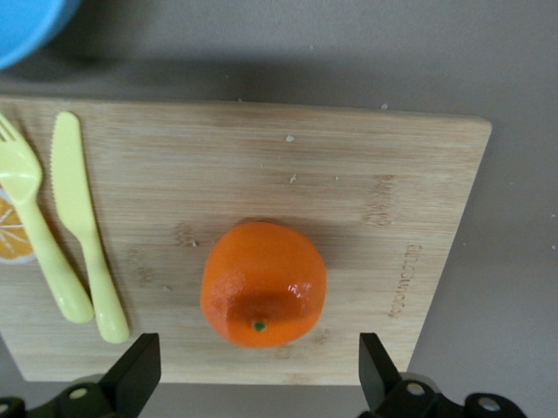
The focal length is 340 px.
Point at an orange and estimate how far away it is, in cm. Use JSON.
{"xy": [262, 298], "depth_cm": 17.7}
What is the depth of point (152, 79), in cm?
18.6
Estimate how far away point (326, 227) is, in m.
0.22
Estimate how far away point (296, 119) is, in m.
0.19
